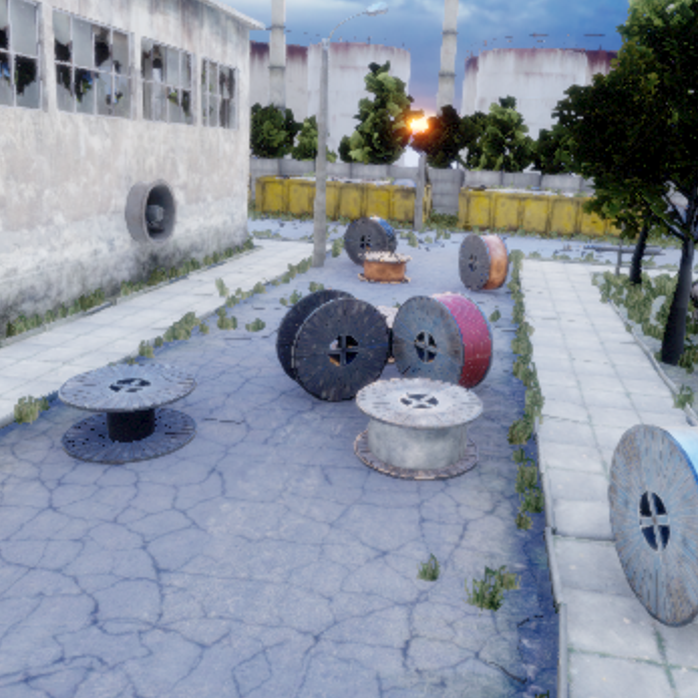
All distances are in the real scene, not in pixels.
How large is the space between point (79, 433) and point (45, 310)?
780 cm

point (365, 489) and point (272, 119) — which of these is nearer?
point (365, 489)

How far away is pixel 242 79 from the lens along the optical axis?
90.4 ft

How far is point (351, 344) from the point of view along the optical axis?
42.5ft

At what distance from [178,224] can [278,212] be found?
1982 centimetres

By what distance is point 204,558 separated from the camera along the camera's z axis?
815 cm

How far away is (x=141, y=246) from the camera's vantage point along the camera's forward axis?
856 inches

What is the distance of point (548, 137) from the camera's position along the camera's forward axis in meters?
48.3

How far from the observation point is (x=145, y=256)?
22.1 metres

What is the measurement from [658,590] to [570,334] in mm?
11769

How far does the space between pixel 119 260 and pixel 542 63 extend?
6458 centimetres

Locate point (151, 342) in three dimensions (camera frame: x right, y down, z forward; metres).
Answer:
(-4.66, -0.24, 15.88)

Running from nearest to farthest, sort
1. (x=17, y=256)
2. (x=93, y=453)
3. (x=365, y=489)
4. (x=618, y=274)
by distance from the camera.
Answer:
(x=365, y=489) < (x=93, y=453) < (x=17, y=256) < (x=618, y=274)

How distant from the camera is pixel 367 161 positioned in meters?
51.0

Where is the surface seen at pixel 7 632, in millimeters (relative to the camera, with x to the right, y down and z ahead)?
(-3360, 2762, 6998)

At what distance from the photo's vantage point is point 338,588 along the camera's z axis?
25.1ft

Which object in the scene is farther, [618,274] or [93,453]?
[618,274]

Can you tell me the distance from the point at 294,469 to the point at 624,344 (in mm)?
11115

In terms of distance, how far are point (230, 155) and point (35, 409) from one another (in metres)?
18.2

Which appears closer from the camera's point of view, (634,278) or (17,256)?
(17,256)

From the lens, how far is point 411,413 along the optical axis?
10.2m

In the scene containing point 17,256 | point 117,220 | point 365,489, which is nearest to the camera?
point 365,489

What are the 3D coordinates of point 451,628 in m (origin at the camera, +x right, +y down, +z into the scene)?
(1.11, 2.90, 7.05)
